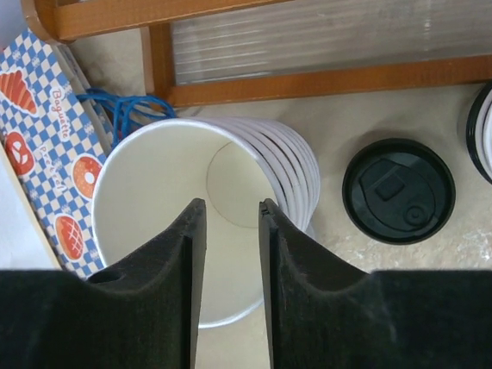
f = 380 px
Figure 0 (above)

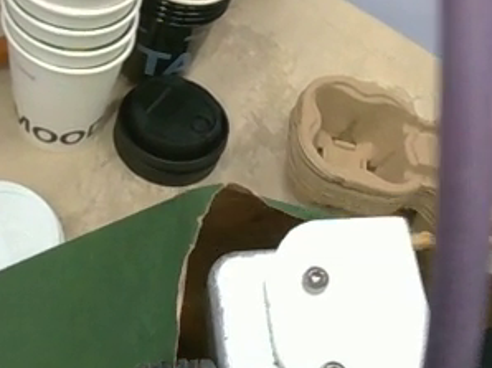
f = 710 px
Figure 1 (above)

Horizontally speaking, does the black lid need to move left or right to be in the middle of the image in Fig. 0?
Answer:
left
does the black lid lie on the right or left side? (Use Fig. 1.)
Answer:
left
